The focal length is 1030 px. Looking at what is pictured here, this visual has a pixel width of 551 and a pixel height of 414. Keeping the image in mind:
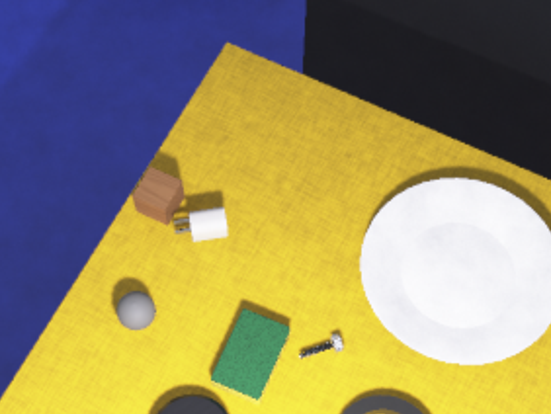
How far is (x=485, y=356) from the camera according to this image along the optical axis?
43.20 inches

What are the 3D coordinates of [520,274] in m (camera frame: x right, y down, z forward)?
(0.271, 0.075, 1.154)

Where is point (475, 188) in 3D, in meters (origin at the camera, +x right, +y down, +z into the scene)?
(0.227, -0.021, 1.184)

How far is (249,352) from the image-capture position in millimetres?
1092

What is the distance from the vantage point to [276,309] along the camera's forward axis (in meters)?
1.14

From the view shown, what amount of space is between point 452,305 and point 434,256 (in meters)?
0.06

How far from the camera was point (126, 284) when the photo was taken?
1.15m

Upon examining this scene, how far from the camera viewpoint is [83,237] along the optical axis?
201.3cm

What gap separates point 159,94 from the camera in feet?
7.07

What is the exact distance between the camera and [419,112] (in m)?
1.72

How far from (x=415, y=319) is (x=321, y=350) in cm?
10.9

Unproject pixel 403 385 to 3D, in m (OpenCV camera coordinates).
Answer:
(0.136, 0.190, 1.104)

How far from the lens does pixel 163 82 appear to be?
2168 millimetres

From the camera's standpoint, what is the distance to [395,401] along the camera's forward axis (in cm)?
107.2
